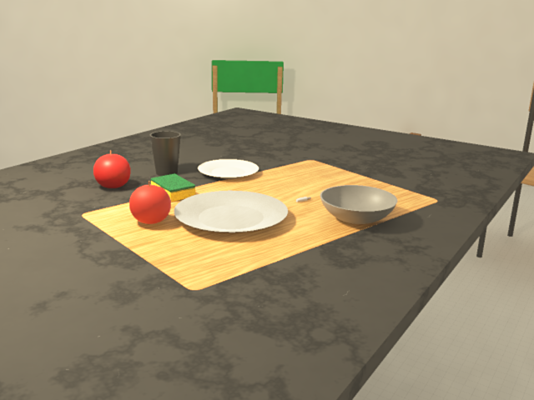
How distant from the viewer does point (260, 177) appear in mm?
1403

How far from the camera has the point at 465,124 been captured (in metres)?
3.869

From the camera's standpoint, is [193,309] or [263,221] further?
[263,221]

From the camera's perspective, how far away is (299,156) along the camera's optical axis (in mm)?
1589

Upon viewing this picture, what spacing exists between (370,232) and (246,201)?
0.272 m

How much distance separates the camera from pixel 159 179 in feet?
4.215

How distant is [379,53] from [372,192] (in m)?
2.690

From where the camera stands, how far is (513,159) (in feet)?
5.259

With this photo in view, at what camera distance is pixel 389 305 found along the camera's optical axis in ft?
2.801

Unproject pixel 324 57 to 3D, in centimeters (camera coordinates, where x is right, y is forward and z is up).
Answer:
(36.2, 370.2, 90.1)

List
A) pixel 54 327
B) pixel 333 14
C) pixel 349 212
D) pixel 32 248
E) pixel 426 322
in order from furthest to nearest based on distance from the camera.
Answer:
pixel 333 14 → pixel 426 322 → pixel 349 212 → pixel 32 248 → pixel 54 327

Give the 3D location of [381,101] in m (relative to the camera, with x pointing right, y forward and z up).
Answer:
(0.747, 3.805, 0.643)

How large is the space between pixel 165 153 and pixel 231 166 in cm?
17.9

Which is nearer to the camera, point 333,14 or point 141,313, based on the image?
point 141,313

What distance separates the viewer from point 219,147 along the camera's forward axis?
5.445 ft

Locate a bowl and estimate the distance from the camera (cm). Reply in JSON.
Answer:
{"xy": [358, 202], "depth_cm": 121.9}

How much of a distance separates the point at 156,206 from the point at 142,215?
32mm

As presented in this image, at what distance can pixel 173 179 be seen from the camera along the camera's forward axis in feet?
4.222
